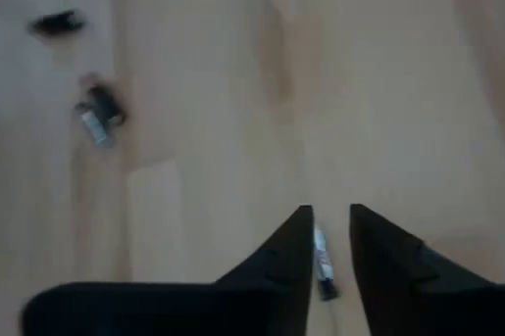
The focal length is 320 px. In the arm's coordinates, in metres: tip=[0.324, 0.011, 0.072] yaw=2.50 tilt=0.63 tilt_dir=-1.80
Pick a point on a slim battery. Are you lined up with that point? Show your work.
Slim battery: at (322, 263)
Spot straight below the gripper: (354, 221)
Gap right in the picture ≈ -0.019 m
Gap up in the picture ≈ -0.023 m
Picture right, in the arm's axes = (cos(yaw), sin(yaw)) = (cos(2.50), sin(2.50)) = (-0.801, 0.598)
Picture up, in the arm's axes = (-sin(yaw), cos(yaw)) = (-0.598, -0.801)
Move = gap right · picture right + gap up · picture up = -0.019 · (-0.801, 0.598) + (-0.023) · (-0.598, -0.801) = (0.029, 0.007) m
Target = tip + move = (0.324, 0.011) + (0.029, 0.007) = (0.353, 0.018) m
Length of the move = √(0.029² + 0.007²) = 0.030 m
Lined up (within 0.02 m)? 0.030 ≥ 0.02, so no
